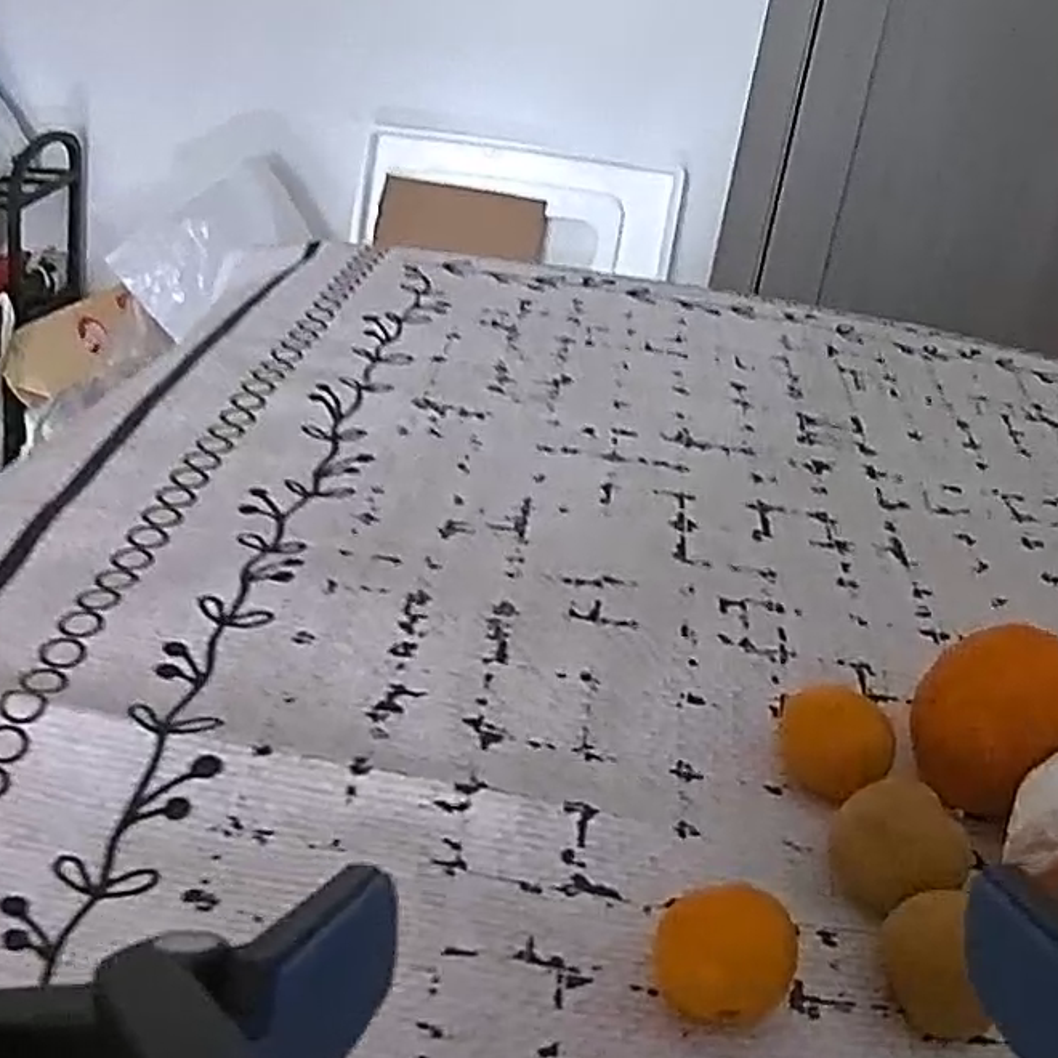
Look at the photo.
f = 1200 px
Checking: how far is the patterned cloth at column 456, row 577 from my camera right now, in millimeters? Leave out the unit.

295

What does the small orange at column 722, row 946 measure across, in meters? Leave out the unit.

0.024

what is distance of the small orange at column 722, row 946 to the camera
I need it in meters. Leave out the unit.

0.193

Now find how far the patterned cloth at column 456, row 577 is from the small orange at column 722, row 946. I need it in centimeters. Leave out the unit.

13.6

